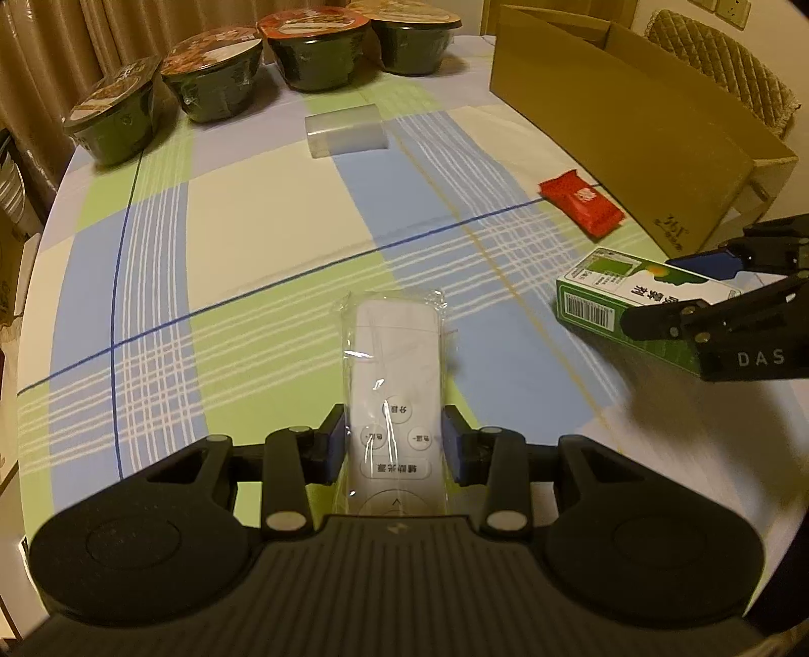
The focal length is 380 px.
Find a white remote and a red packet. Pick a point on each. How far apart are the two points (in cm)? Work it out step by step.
White remote: at (394, 405), depth ~ 15.6 cm
Red packet: at (569, 192), depth ~ 28.8 cm
Offset in the image plane ~ 20.7 cm
Depth offset = 28.8 - 15.6 = 13.2 cm
Total distance = sqrt(offset in the image plane**2 + depth offset**2) = sqrt(20.7**2 + 13.2**2) = 24.6 cm
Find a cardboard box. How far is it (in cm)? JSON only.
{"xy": [681, 153], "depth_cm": 21.5}
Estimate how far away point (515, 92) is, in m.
0.371
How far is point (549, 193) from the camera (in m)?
0.294
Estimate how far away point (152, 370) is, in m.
0.211
